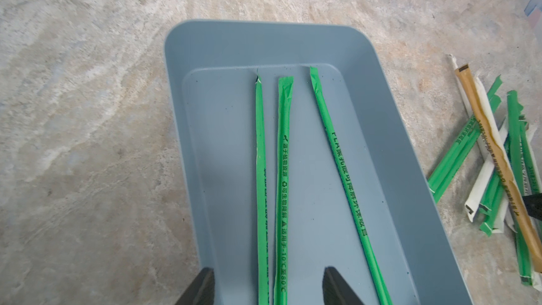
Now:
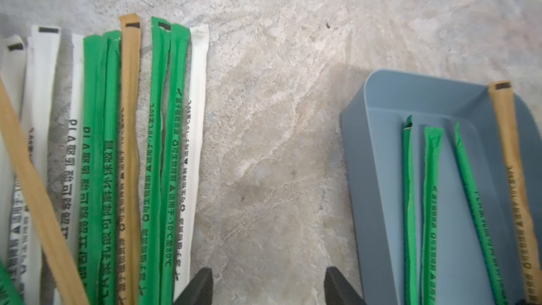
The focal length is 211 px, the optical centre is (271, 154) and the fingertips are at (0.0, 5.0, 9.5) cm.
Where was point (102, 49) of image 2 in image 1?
out of view
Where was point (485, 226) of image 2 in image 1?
[342, 163]
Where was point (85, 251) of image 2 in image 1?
out of view
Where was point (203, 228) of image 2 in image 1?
out of view
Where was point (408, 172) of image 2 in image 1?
[257, 126]
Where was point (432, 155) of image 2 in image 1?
[284, 104]
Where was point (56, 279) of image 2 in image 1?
out of view
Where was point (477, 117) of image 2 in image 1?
[336, 60]
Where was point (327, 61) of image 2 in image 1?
[162, 25]
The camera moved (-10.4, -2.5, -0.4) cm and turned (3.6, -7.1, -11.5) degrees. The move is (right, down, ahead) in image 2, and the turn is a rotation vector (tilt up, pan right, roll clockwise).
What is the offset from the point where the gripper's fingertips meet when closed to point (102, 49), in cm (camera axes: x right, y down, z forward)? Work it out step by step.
Same point in image 1: out of view, so can't triangulate
Depth ≈ 14.7 cm
Right of the camera ≈ -11.7 cm
Down from the camera ≈ -6.9 cm
From the fingertips = (right, down, depth) − fingertips = (-11.7, -6.9, 14.7) − (0.0, 5.0, 9.5) = (-11.7, -11.9, 5.2) cm
Between the fingers? no
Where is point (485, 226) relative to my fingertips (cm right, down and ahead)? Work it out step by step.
Same point in image 1: (342, 163)
Lens distortion: small
Corrected for the turn = (342, 163) rotated by (-3.6, 7.1, 11.5) degrees = (368, 195)
Parallax in x = 368 − 485 = -117 px
Pixels from centre = 368 − 271 = 97 px
Depth = (focal length × move right − pixels from centre × move ahead) ÷ parallax = (211 × (-10.4) − 97 × (-0.4)) ÷ (-117) = (-2194.4 − (-38.8)) ÷ (-117) = -2155.6 ÷ (-117) = 18.4 cm
Right of the camera ≈ 18.7 cm
Down from the camera ≈ 5.9 cm
From the fingertips = (right, down, depth) − fingertips = (18.7, 5.9, 18.4) − (0.0, 5.0, 9.5) = (18.7, 0.9, 8.9) cm
Between the fingers? no
